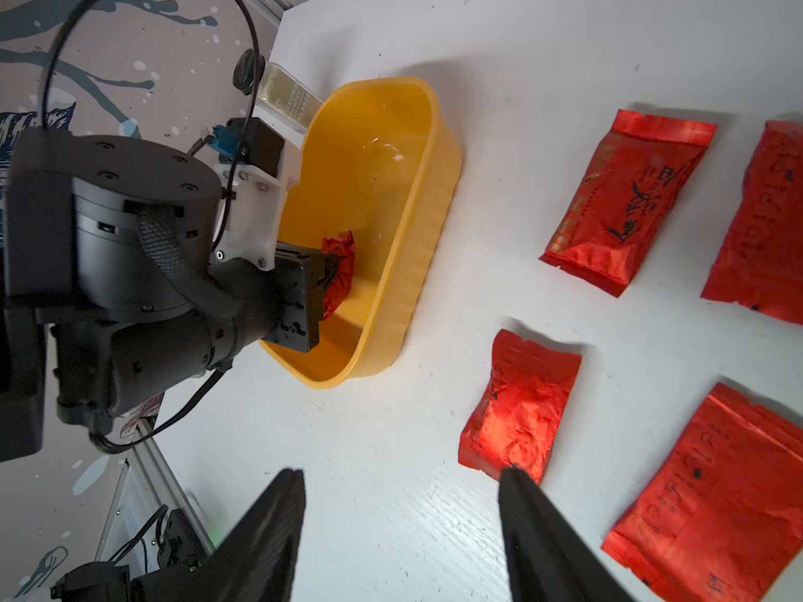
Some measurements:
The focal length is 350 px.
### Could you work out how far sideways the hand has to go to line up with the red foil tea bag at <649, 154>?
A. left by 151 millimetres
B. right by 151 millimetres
B

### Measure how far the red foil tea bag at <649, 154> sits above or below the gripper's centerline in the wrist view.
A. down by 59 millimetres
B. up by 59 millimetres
B

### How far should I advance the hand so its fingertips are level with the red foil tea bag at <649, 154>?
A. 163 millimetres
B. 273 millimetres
A

